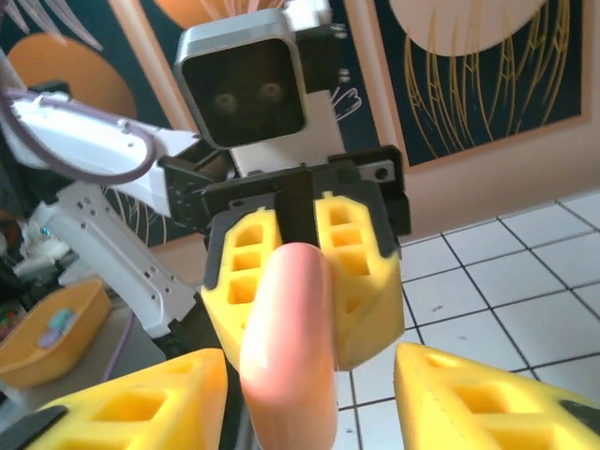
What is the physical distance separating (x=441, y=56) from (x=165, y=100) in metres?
0.479

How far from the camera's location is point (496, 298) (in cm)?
50.6

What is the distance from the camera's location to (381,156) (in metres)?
0.173

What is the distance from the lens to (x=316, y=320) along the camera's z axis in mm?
88

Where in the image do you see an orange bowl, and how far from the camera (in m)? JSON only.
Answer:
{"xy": [52, 328], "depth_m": 0.819}

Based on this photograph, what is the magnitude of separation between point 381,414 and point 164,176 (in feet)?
1.143

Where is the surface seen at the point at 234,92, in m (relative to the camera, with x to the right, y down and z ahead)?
(-0.024, -0.050, 0.134)

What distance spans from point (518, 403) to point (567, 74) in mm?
754

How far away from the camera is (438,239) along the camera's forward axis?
66.5 cm

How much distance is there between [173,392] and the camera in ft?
0.222

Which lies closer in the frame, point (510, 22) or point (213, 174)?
point (213, 174)

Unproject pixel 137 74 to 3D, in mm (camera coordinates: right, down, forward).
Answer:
(-280, -266, 633)

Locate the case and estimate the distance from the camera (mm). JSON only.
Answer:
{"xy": [286, 347], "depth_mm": 80}

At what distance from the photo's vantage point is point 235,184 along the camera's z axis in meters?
0.174

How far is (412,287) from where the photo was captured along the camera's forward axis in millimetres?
582

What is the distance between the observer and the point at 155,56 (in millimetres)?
618

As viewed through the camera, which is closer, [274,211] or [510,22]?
[274,211]

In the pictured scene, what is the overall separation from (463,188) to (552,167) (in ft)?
0.547

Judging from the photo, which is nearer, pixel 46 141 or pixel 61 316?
pixel 46 141
